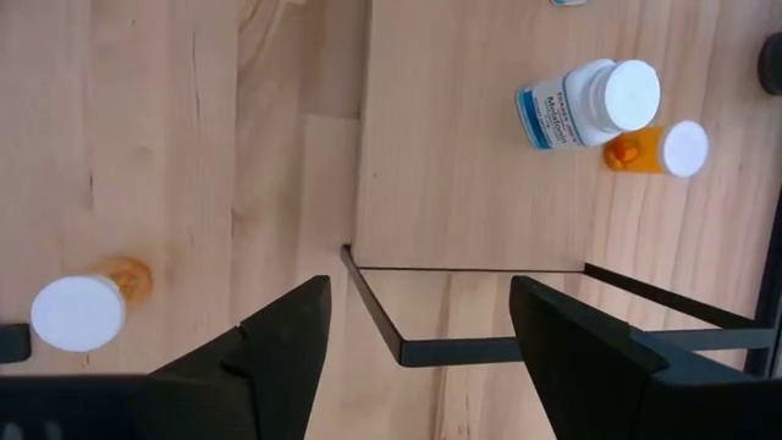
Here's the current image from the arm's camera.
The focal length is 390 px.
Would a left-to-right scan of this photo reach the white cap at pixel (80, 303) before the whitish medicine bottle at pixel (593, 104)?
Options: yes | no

yes

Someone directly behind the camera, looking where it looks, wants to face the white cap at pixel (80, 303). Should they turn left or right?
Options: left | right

left

